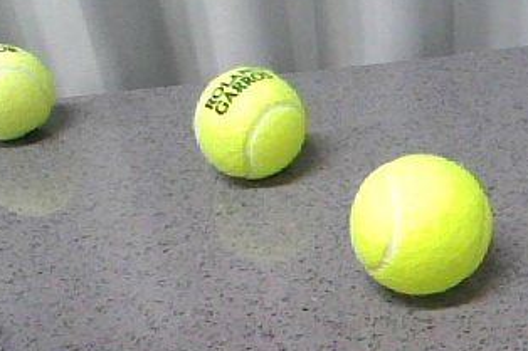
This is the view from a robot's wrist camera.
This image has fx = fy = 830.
Which of the plain yellow-green ball near (422, 210) or the Wilson tennis ball near (249, 123) would come nearer the other if slid rightward in the camera's view?
A: the plain yellow-green ball
B: the Wilson tennis ball
Answer:
B
If I exchange the positions of the plain yellow-green ball near (422, 210) and the Wilson tennis ball near (249, 123), which way does the Wilson tennis ball near (249, 123) travel in this photo, right or left?
A: left
B: right
Answer:
B
If a horizontal line sweeps down the photo from its top edge, which would it touch first, the plain yellow-green ball near (422, 210) or the Wilson tennis ball near (249, 123)?
A: the Wilson tennis ball
B: the plain yellow-green ball
Answer:
A
